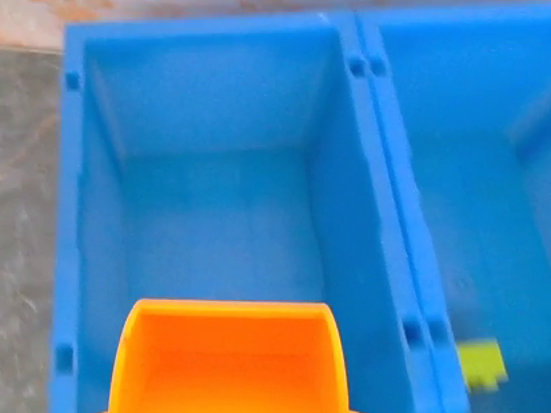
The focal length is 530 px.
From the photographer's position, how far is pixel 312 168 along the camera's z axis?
0.35 meters

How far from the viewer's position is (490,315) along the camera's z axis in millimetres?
342

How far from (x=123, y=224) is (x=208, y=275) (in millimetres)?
66

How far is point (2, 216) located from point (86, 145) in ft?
0.43

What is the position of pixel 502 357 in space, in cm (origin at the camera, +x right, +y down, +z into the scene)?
(13.9, 9.4, 33.1)

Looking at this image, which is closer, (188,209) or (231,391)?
(231,391)

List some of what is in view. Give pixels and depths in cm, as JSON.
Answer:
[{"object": "orange lego", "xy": [227, 387], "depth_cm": 7.9}, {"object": "blue bin", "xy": [387, 193], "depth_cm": 24.5}]

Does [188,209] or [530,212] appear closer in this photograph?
[188,209]

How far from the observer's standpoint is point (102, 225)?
0.890 ft

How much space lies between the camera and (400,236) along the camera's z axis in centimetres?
23.7

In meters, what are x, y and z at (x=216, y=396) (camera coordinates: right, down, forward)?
(-0.009, 0.029, 0.077)

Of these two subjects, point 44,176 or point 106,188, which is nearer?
point 106,188

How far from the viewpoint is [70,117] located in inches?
9.65

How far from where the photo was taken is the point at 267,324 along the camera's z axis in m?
0.08

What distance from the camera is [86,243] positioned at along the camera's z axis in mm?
233

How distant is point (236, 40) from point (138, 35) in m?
0.05

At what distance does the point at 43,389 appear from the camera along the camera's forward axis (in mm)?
292
